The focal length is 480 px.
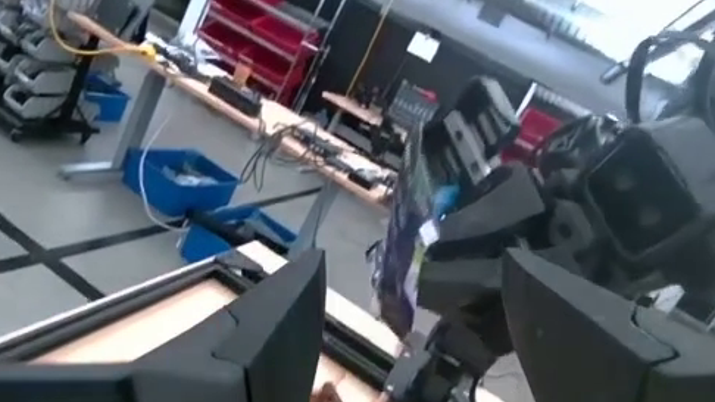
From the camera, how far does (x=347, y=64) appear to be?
4916 millimetres

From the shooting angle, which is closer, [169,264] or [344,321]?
[344,321]

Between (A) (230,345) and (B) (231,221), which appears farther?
(B) (231,221)

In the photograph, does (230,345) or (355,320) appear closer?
(230,345)

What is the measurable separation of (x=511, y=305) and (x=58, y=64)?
3.057m

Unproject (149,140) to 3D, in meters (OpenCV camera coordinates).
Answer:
(-1.291, -0.375, 2.983)

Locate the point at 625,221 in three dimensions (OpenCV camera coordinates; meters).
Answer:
(0.111, 0.009, 0.193)

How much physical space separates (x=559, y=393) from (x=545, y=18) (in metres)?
4.981

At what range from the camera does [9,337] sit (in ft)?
1.488

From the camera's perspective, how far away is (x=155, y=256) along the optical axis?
7.497 ft

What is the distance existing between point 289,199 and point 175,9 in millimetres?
3063

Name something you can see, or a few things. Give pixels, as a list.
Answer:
- lifted packet (406, 237)

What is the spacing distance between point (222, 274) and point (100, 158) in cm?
260.4

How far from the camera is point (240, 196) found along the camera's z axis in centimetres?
324.6

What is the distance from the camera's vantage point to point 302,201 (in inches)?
147.94

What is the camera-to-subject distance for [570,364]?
0.077 meters

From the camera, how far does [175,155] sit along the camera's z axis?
9.917 ft

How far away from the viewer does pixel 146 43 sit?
2373 mm
